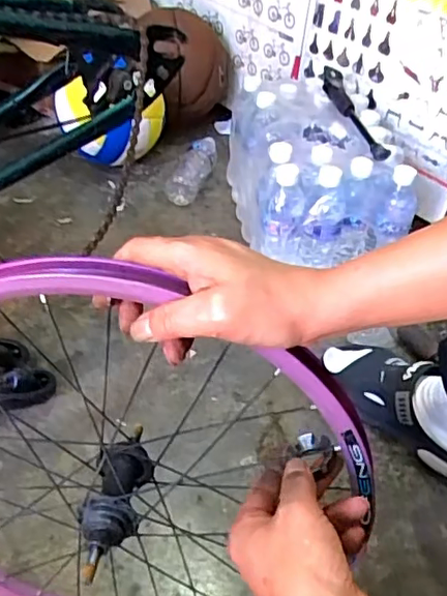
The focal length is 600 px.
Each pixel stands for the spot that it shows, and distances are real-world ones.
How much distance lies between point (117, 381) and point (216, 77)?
2.486ft

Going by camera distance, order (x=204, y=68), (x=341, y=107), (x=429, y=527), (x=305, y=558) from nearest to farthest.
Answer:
(x=305, y=558), (x=429, y=527), (x=341, y=107), (x=204, y=68)

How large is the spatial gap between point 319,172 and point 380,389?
0.332 m

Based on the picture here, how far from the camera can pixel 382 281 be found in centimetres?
35.2

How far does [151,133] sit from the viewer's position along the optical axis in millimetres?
1172

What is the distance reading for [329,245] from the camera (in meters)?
0.966

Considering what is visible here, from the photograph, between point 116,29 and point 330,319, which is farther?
point 116,29

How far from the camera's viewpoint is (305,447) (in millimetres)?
456

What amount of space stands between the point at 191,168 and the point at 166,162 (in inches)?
3.78

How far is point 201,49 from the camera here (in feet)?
3.991

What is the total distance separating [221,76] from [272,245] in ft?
1.756

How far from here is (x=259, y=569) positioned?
352 mm

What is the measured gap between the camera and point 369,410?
799mm

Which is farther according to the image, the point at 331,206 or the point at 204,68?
the point at 204,68

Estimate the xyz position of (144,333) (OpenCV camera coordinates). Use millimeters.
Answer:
(-50, 23, 378)

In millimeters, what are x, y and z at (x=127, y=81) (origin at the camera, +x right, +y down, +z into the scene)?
(-115, -260, 740)

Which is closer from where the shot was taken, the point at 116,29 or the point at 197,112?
the point at 116,29

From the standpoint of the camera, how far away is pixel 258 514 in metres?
0.392

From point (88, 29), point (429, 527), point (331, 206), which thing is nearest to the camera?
point (88, 29)

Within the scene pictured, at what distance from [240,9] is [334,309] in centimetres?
110.0

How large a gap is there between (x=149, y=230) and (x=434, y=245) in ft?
2.661

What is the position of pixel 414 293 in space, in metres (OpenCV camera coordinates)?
(0.111, -0.003, 0.348)

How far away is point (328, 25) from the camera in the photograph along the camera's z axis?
113.7cm
